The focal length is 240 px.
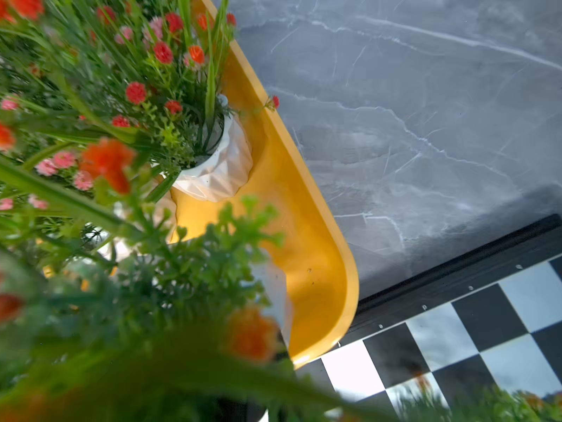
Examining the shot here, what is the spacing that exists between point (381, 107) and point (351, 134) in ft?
0.132

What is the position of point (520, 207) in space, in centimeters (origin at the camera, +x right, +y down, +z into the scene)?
(21.1, -0.3, 23.4)

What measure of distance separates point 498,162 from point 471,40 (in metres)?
0.120

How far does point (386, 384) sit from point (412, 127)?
21.9 centimetres

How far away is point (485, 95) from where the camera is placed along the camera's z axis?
0.249 m

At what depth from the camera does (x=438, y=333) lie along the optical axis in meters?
0.197

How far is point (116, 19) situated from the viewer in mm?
115

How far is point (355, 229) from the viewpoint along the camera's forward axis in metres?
0.247

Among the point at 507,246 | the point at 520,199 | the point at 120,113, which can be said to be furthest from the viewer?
the point at 520,199

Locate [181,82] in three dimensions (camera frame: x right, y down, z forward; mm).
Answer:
(-59, -70, 131)

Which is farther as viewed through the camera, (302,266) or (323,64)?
(323,64)

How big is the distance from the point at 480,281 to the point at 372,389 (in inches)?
4.48

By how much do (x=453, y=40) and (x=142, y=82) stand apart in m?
0.304

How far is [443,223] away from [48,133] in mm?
305

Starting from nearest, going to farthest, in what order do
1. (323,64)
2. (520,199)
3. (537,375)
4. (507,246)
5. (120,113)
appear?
1. (120,113)
2. (537,375)
3. (507,246)
4. (520,199)
5. (323,64)

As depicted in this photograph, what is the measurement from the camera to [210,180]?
20.3 centimetres

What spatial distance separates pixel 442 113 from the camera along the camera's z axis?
251 mm

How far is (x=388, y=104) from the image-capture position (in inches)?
10.17

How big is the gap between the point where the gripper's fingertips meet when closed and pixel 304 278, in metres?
0.151

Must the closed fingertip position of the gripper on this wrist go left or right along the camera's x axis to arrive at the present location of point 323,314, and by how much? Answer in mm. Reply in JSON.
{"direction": "right", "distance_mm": 42}

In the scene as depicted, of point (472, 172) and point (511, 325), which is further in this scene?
point (472, 172)

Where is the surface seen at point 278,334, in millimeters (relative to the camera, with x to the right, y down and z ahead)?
(-2, 41, 84)

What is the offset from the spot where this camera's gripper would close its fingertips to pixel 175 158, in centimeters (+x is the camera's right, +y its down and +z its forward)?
(-6.3, -8.2, 5.7)

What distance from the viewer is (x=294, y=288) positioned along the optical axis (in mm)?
243

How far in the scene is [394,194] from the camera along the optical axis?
24.7cm

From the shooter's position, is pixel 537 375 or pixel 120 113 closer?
pixel 120 113

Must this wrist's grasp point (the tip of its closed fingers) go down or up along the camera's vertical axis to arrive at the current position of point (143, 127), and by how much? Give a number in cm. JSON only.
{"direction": "up", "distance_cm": 9.1}
